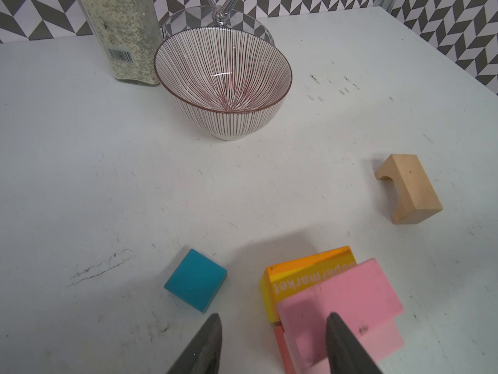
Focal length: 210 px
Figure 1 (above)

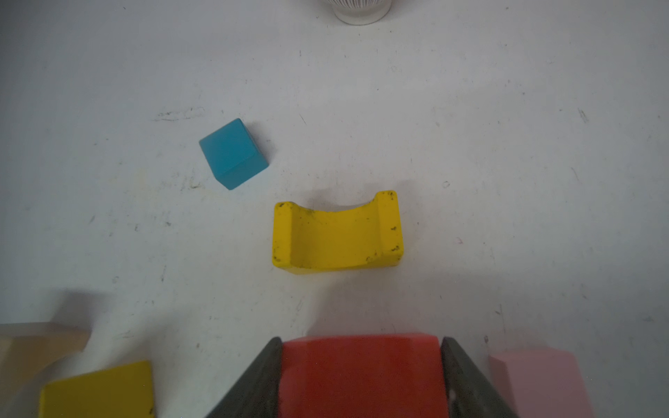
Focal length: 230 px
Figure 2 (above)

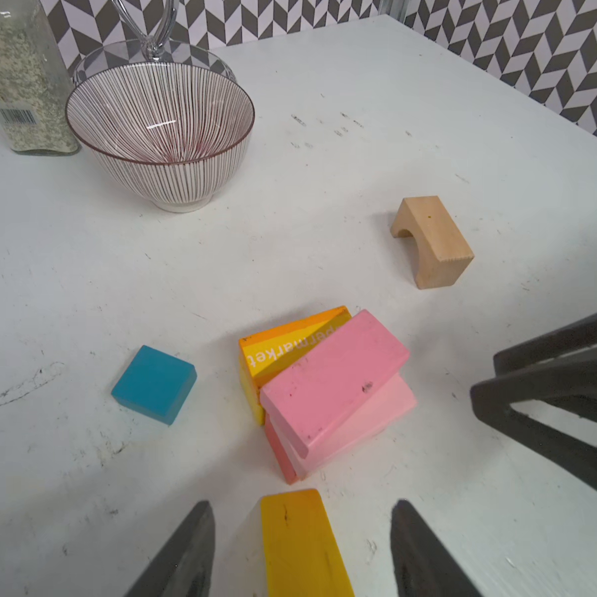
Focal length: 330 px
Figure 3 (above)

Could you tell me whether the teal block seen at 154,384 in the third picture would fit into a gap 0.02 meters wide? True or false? false
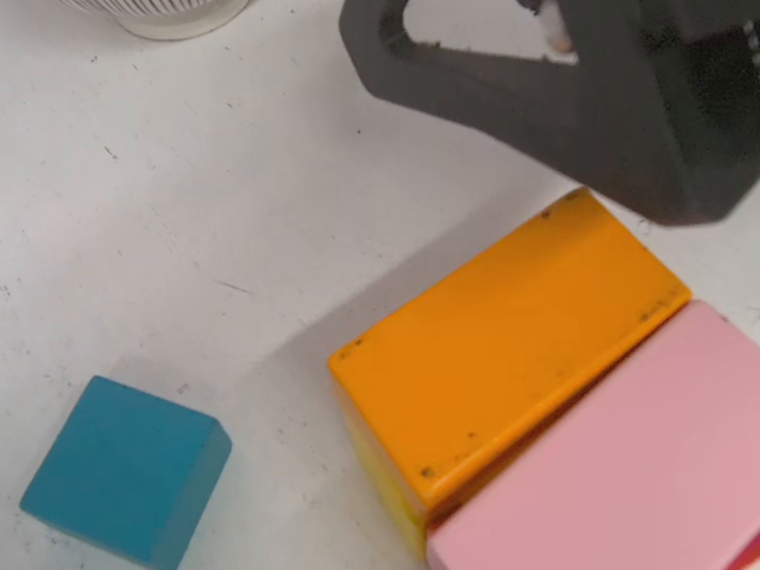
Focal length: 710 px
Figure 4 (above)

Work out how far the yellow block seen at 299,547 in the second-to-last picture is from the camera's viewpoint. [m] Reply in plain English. The yellow block seen at 299,547 in the second-to-last picture is at a depth of 0.132 meters.
